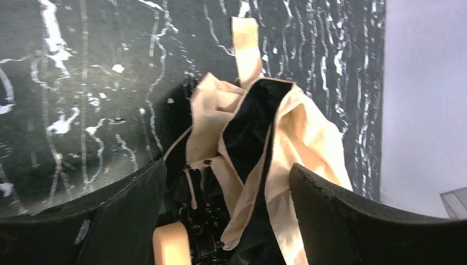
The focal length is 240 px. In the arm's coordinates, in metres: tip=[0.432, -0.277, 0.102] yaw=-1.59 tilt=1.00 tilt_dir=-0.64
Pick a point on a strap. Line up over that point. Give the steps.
Strap: pixel (248, 62)
Going straight down, the gripper lands at: (163, 146)
Offset right in the image ≈ 0.102 m
Offset up in the image ≈ 0.083 m
Image right, in the arm's axes = (cos(yaw), sin(yaw)) = (cos(-1.59), sin(-1.59)) = (-0.019, -1.000)
Image up, in the arm's axes = (-sin(yaw), cos(yaw)) = (1.000, -0.019)
Move = offset right * image right + offset up * image up = 0.102 * (-0.019, -1.000) + 0.083 * (1.000, -0.019) = (0.081, -0.104) m
New position = tip + move = (0.432, -0.277) + (0.081, -0.104) = (0.513, -0.381) m
Distance to move = sqrt(0.081^2 + (-0.104)^2) = 0.132 m
Lined up before moving (within 0.02 m)? 0.132 >= 0.02, so no
